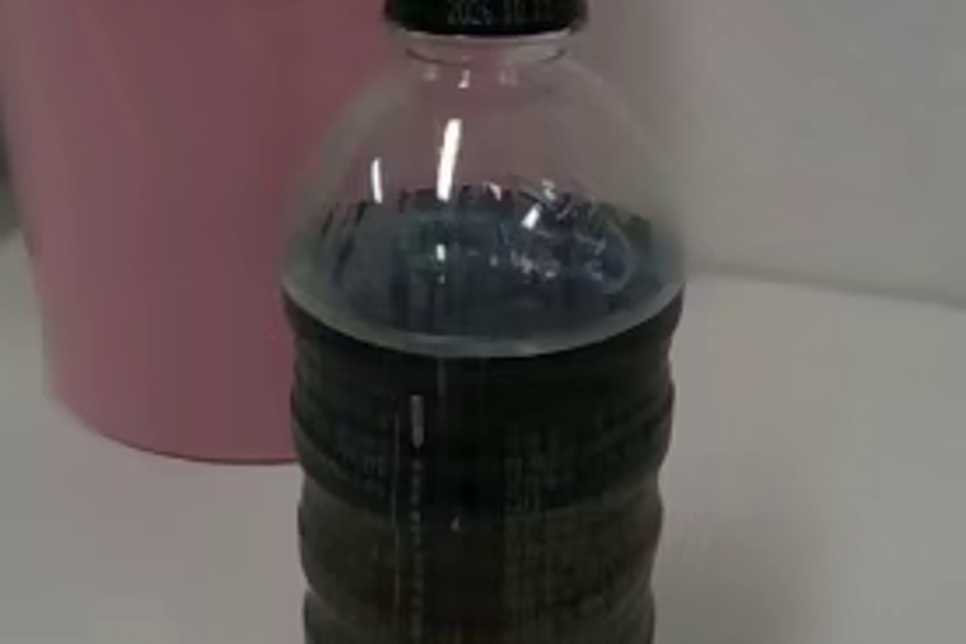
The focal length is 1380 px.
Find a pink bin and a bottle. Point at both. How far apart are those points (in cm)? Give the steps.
Pink bin: pixel (208, 15), depth ≈ 34.0 cm
Bottle: pixel (474, 467), depth ≈ 21.9 cm
Gap across the image ≈ 12.2 cm
Depth gap = 34.0 - 21.9 = 12.1 cm
Distance = √(gap across the image² + depth gap²) = √(12.2² + 12.1²) = 17.2 cm
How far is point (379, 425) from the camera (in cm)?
22.1
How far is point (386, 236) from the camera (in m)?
0.216
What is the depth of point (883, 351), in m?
0.464
